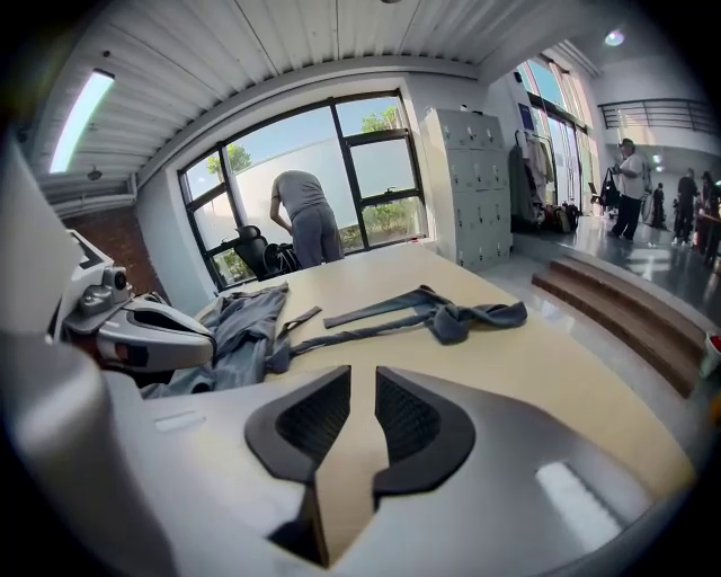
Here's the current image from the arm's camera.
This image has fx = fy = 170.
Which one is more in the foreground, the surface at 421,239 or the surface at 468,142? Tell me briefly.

Closer: the surface at 468,142

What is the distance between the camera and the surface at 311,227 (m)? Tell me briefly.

I'd say 1.2 m.

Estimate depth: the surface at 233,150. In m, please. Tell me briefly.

1.6 m, roughly.

